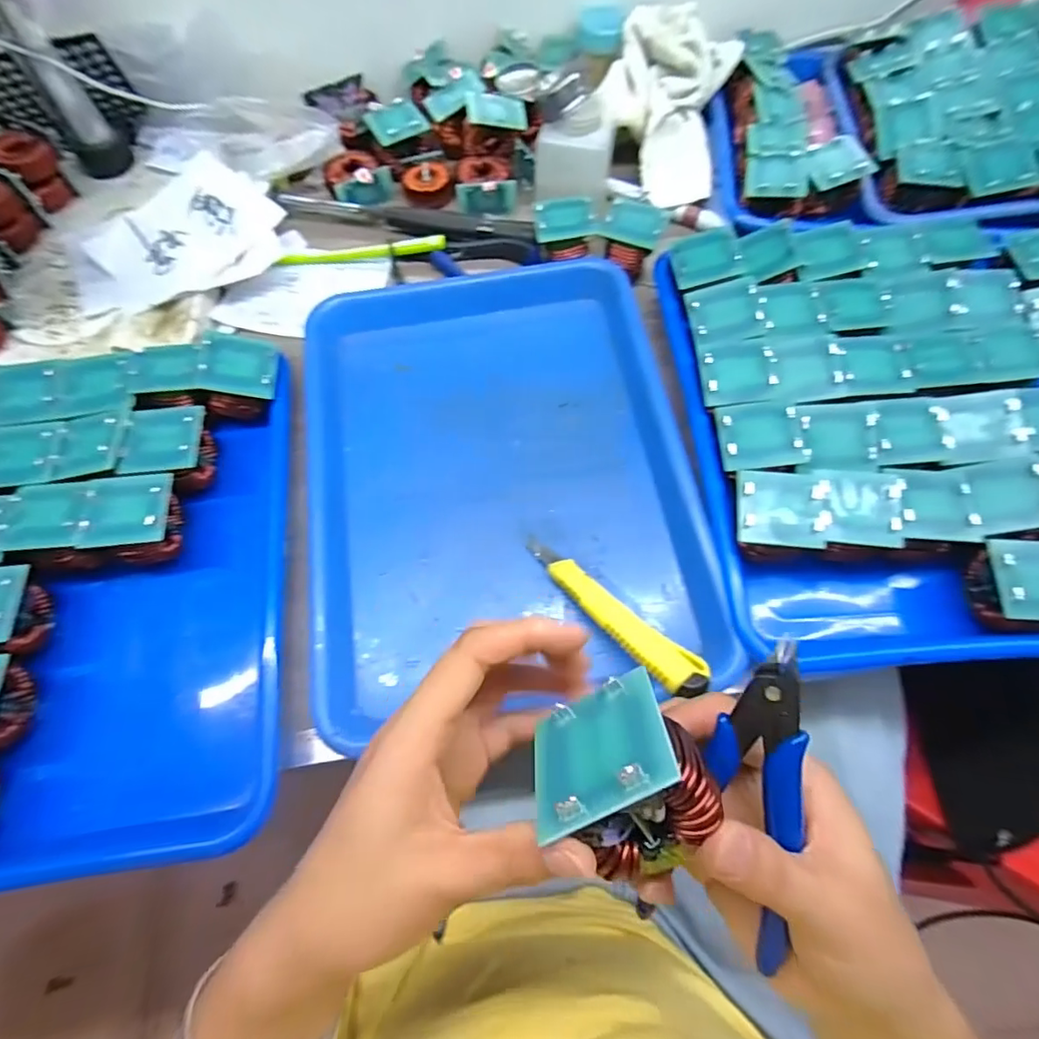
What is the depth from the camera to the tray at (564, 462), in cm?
36.7
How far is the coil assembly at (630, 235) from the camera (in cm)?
42.5
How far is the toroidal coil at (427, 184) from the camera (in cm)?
48.3
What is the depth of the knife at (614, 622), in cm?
31.8
